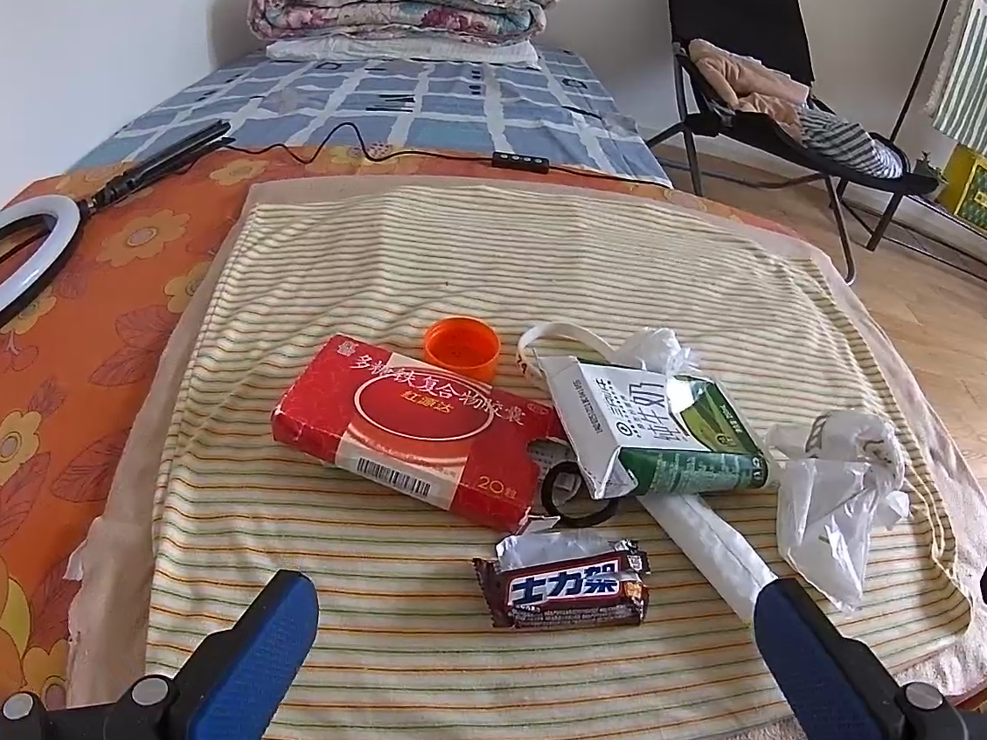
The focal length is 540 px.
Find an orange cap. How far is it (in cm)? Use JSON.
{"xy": [462, 344], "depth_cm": 34.1}
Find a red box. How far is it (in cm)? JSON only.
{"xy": [407, 436], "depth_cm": 26.0}
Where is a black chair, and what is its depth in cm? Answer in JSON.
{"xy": [740, 15], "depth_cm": 123.9}
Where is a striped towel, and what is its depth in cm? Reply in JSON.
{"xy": [442, 261], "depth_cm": 40.5}
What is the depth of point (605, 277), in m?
0.432
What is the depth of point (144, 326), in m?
0.334
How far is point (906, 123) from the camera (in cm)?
138.1
